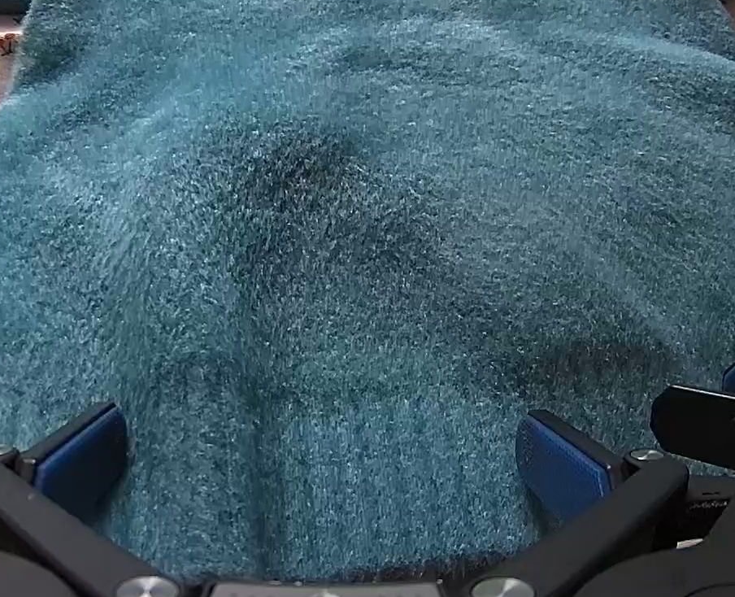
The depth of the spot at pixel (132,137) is 8.3 inches.
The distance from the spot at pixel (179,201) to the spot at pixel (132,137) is 1.9 inches.
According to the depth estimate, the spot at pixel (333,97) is 8.9 inches from the camera.
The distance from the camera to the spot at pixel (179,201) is 7.3 inches.
